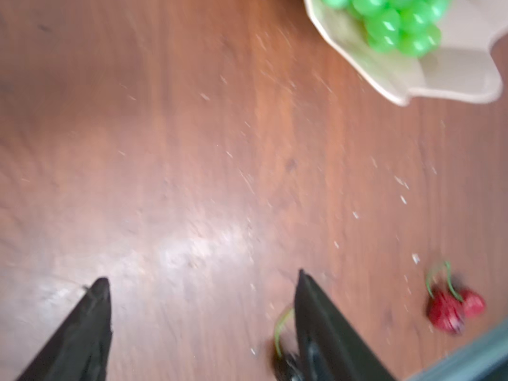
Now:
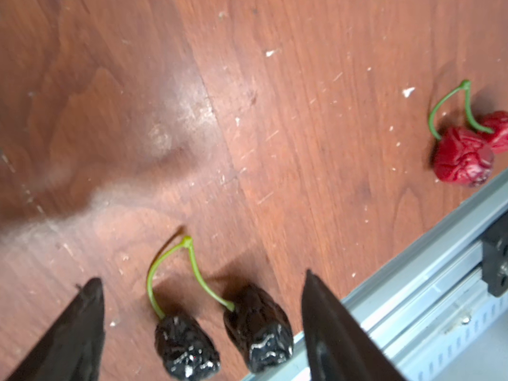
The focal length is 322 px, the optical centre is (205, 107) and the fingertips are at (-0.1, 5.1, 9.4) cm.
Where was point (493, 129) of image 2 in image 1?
[464, 299]
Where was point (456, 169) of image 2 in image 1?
[443, 320]
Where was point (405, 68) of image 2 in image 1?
[414, 243]
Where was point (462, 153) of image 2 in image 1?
[447, 310]
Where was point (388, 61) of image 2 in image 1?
[406, 237]
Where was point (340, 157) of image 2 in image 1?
[378, 287]
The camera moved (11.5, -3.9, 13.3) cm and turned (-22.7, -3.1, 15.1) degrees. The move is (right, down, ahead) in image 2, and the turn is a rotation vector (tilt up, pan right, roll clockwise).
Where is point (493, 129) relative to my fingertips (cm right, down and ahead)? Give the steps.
Same point in image 1: (464, 299)
Lens distortion: small, but non-square pixels can throw off triangulation
Estimated depth ≈ 18.5 cm
Right of the camera ≈ 16.6 cm
Down from the camera ≈ 1.1 cm
From the fingertips = (right, down, depth) - fingertips = (16.6, 1.1, 18.5) - (-0.1, 5.1, 9.4) = (16.7, -4.0, 9.1) cm
Between the fingers? no
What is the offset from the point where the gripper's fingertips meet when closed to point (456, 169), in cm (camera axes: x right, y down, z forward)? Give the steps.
Same point in image 1: (443, 320)
Lens distortion: small, but non-square pixels can throw off triangulation
Estimated depth ≈ 17.9 cm
Right of the camera ≈ 14.0 cm
Down from the camera ≈ 3.2 cm
From the fingertips = (right, down, depth) - fingertips = (14.0, 3.2, 17.9) - (-0.1, 5.1, 9.4) = (14.1, -1.9, 8.5) cm
Between the fingers? no
